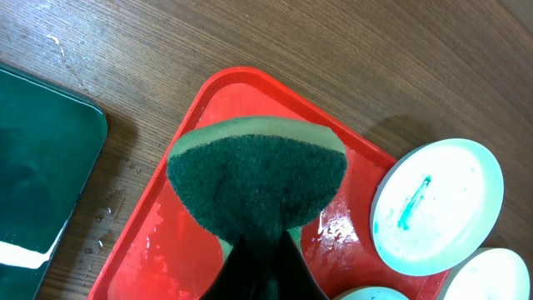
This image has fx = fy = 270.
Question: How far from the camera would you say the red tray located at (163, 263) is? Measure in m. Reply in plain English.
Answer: The red tray located at (163, 263) is at a depth of 0.277 metres.

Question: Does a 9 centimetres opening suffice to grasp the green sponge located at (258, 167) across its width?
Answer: yep

